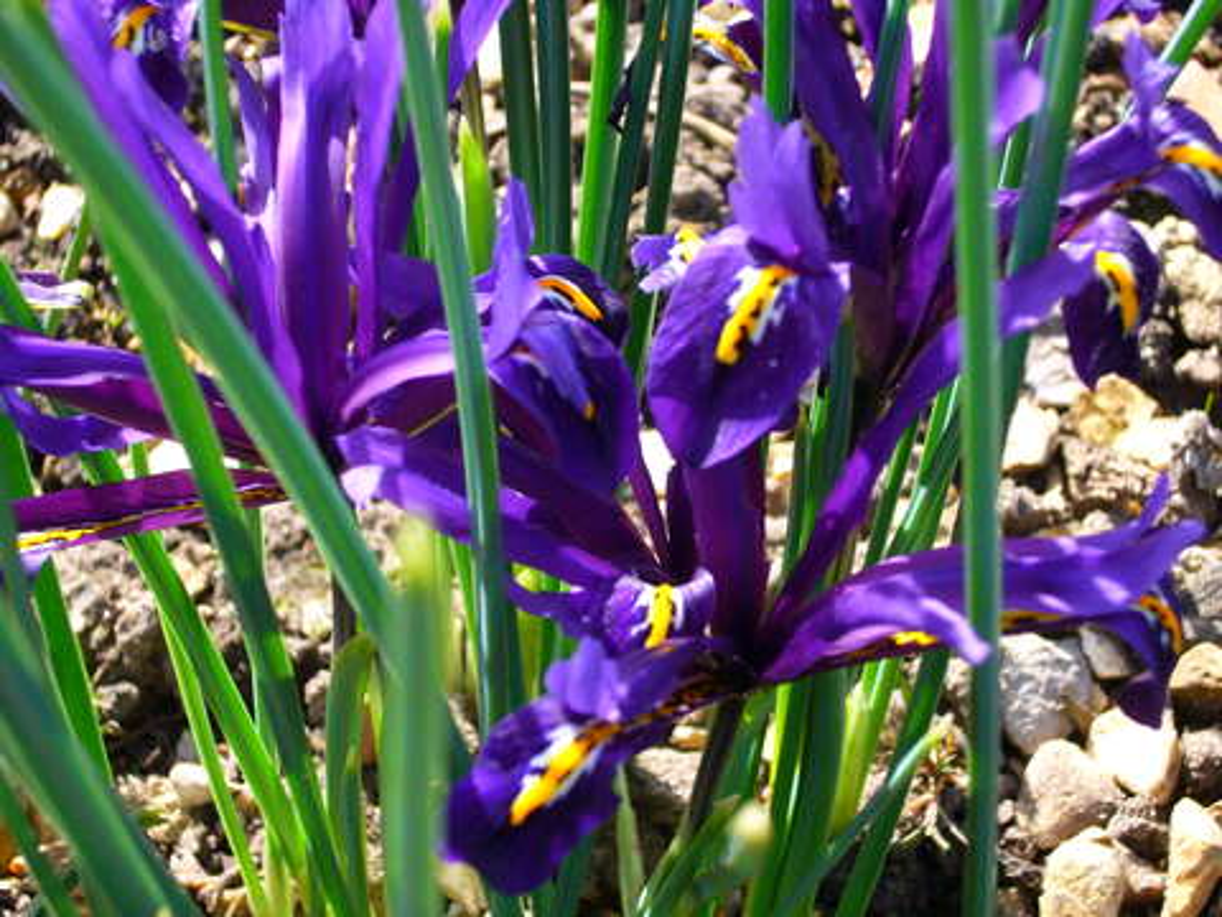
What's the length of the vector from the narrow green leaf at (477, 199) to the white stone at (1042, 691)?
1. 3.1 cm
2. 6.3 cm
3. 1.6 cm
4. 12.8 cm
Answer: 4. 12.8 cm
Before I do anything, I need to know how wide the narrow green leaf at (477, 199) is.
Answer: 0.3 cm
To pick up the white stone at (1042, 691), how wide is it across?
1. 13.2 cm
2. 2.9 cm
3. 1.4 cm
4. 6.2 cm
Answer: 3. 1.4 cm
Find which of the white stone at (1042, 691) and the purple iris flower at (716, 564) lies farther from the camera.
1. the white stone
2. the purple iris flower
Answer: 1. the white stone
